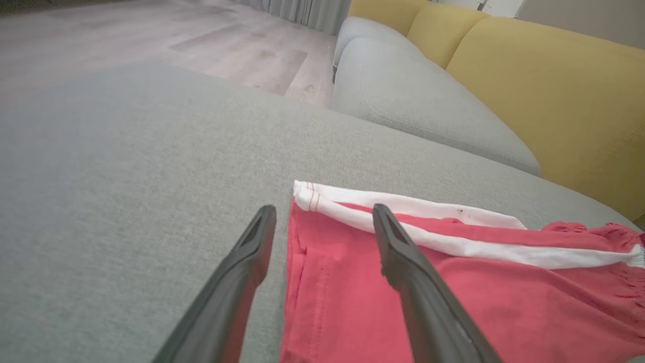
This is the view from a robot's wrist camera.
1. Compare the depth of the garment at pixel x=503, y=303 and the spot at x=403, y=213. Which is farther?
The spot at x=403, y=213, I'd say.
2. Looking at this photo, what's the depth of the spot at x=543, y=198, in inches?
15 in, roughly.
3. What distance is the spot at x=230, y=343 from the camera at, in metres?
0.06 m or so.
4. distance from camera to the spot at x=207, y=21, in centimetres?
I'd estimate 203 cm.
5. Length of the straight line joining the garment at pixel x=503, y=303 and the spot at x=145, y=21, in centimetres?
It comes to 234 cm.
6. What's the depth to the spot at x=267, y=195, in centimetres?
22 cm.
